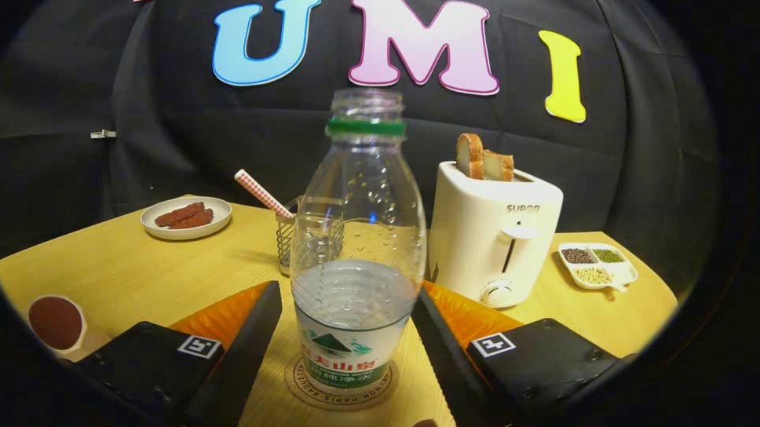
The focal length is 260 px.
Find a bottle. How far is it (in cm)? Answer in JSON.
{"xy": [356, 257], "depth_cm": 9.4}
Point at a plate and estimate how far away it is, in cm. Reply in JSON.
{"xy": [166, 231], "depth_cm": 37.2}
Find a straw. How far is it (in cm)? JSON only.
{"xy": [263, 194], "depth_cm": 28.2}
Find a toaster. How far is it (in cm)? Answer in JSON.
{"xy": [495, 234], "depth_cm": 20.7}
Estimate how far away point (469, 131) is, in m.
0.513
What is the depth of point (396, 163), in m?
0.098
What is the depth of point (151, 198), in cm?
80.4
